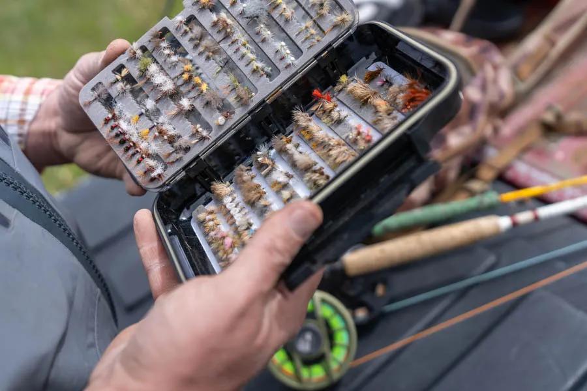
Prompt: What is the distance between the camera and the cork rod grip located at column 419, row 246 (inches)?
Response: 26.7in.

Prompt: What's the camera's distance to the spot at pixel column 126, row 313 (inches)?
Response: 29.9in.

Prompt: How distant is the cork rod grip located at column 419, row 246 from the spot at pixel column 454, row 262 (inches)?
Response: 2.0in.

Prompt: Distance, the spot at pixel column 354, row 127 to the spot at pixel column 93, row 104 (inches)?
Response: 8.9in.

Prompt: Are the camera and the spot at pixel column 93, row 104 separated by more than 10in? Write 1 for yes and 0 for no.
Response: 1

